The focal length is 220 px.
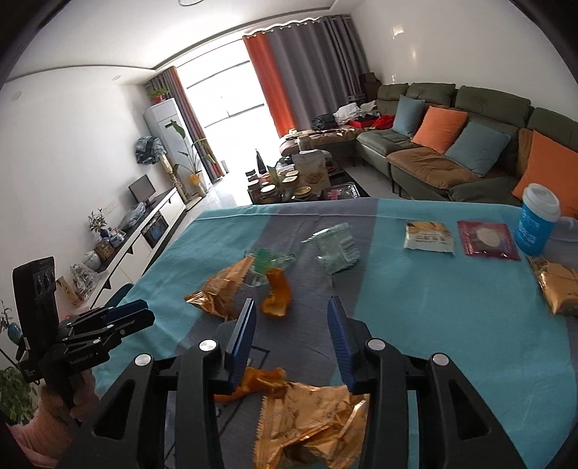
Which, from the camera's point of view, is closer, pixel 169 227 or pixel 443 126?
pixel 443 126

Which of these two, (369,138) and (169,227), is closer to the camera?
(369,138)

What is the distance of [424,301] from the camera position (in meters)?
0.178

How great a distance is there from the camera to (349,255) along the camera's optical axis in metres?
0.223

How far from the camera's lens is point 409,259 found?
0.720 feet

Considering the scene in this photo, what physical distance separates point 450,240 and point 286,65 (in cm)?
371.7

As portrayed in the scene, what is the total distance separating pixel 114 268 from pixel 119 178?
1.316 meters

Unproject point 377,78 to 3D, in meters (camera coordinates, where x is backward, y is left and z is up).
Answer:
(-2.448, -1.324, 2.639)

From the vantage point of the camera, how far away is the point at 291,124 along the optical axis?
10.469 ft

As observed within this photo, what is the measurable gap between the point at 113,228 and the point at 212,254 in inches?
91.69

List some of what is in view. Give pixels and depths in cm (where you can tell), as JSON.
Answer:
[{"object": "gold wrapper", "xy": [311, 415], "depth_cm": 13.1}, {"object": "clear plastic wrapper", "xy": [336, 245]}, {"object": "blue lidded cup", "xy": [536, 226]}, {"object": "large gold bag", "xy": [220, 289], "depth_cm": 21.8}]

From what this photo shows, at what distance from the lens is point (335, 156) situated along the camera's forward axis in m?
2.218

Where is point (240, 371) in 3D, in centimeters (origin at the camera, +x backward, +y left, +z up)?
(-7.4, 1.9, -4.7)

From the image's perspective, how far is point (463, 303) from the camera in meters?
0.159

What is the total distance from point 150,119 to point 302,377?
3.841 metres

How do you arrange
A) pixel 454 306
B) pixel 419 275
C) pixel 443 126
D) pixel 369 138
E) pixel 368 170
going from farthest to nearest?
1. pixel 368 170
2. pixel 369 138
3. pixel 443 126
4. pixel 419 275
5. pixel 454 306

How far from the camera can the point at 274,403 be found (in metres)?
0.147

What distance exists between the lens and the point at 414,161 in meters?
1.173
